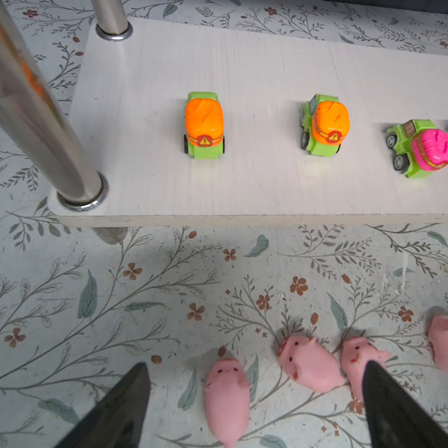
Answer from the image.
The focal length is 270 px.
**Question:** What is the forward (approach-axis) distance from the jaw tips to the pig @ <227, 387>? No need to be exact.
**Answer:** 6 cm

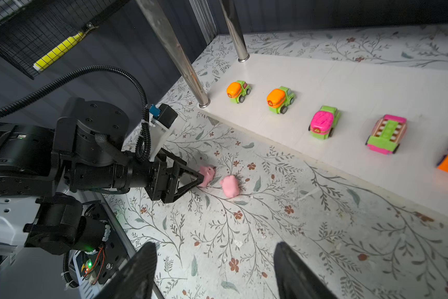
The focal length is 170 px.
**Question:** What is the forward (approach-axis) distance from the jaw tips to the pink pig @ <228, 183>? No need to be exact.
**Answer:** 21 cm

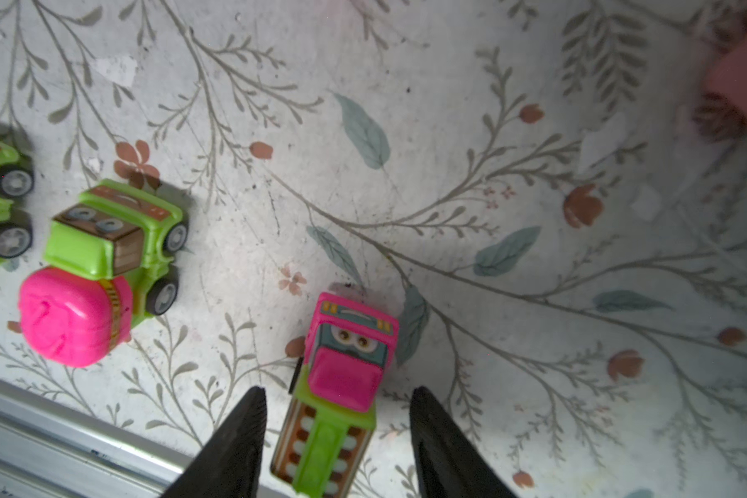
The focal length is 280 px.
**Question:** What is the forward (approach-axis) distance from the jaw tips to the pink-and-green car @ <108, 282>? No need to be exact.
**Answer:** 1 cm

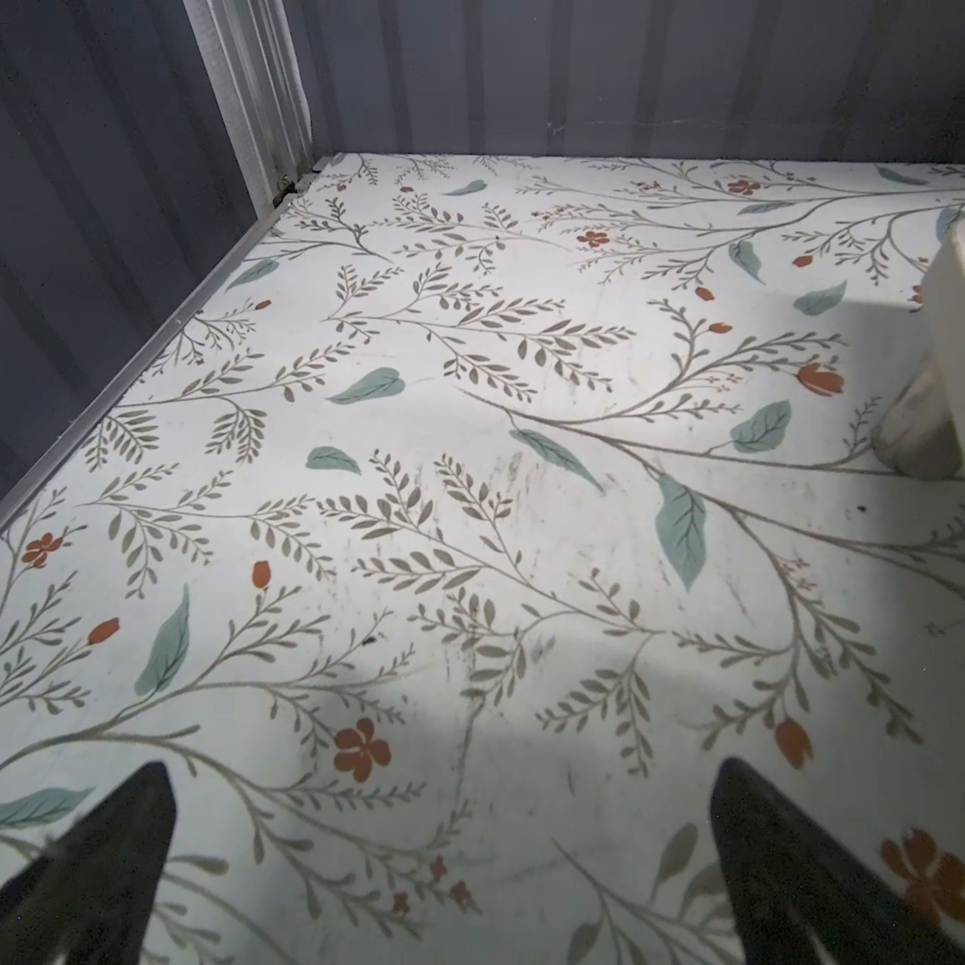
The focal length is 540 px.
**Question:** What is the forward (approach-axis) distance from the jaw tips to the metal leg @ <915, 433>? No need to be exact.
**Answer:** 9 cm

